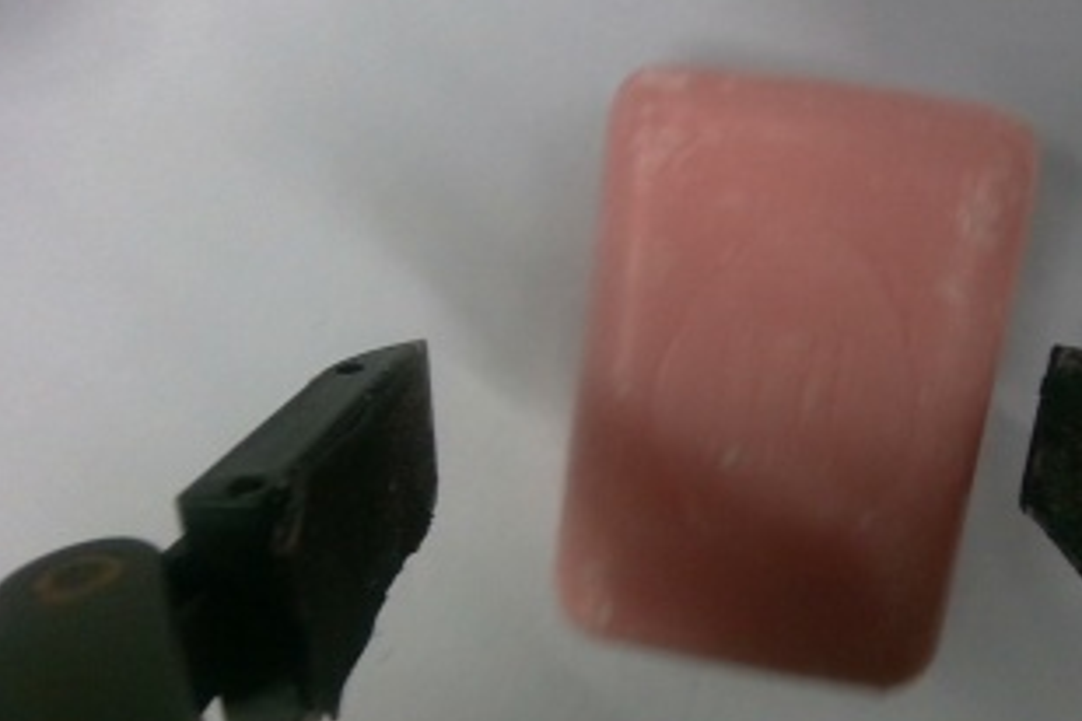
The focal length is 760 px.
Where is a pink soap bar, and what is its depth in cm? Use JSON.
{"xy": [817, 204], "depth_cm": 9.0}
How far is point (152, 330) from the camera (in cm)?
13.3
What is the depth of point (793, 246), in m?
0.091
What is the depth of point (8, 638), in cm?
5.2
